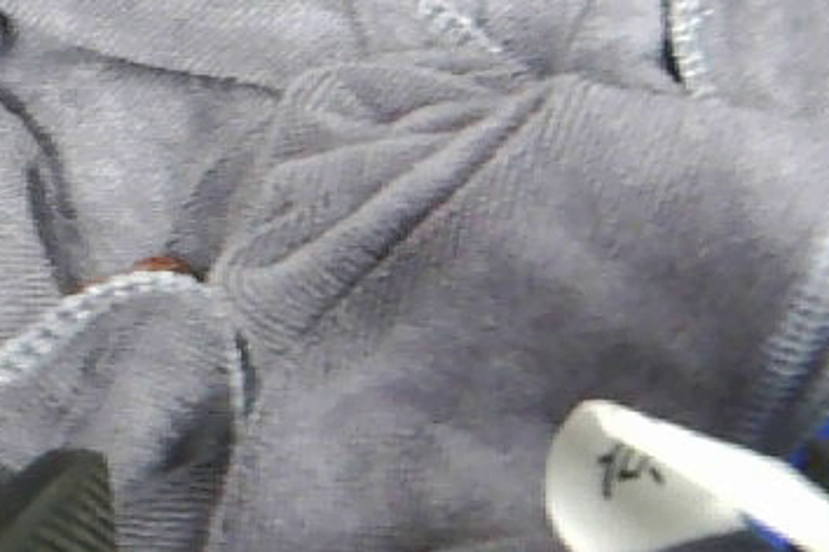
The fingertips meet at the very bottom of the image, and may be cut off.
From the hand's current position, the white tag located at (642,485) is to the right.
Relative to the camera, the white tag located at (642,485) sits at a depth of 0.120 metres.
